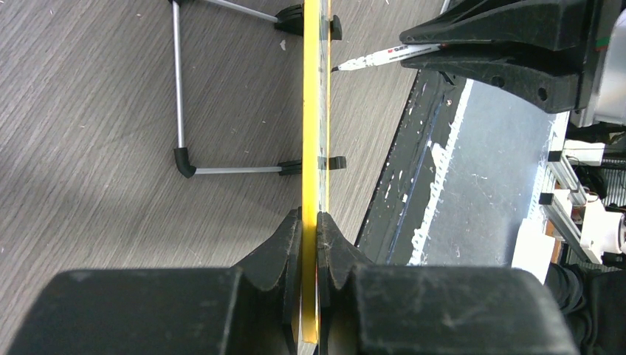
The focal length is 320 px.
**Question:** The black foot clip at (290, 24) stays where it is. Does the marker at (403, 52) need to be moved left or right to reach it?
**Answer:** left

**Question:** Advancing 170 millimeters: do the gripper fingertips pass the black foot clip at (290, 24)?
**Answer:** nope

